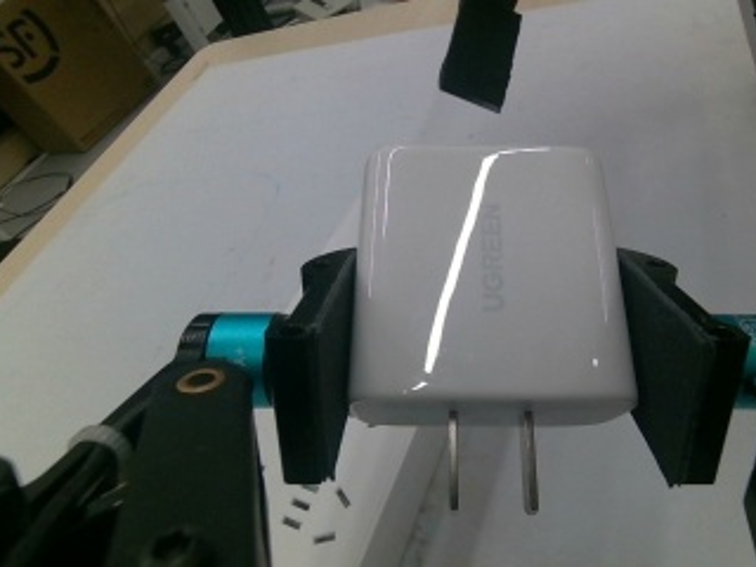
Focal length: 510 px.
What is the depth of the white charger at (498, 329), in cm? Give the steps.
Actual size ≈ 4.6 cm
Edges: (355, 329), (624, 329)
Size in the image = 624 - 355 = 269 px
Depth = focal length × actual size / size in the image = 510 × 4.6 / 269 = 8.7 cm
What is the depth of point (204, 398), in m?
0.064
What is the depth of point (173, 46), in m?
3.385
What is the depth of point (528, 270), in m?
0.092
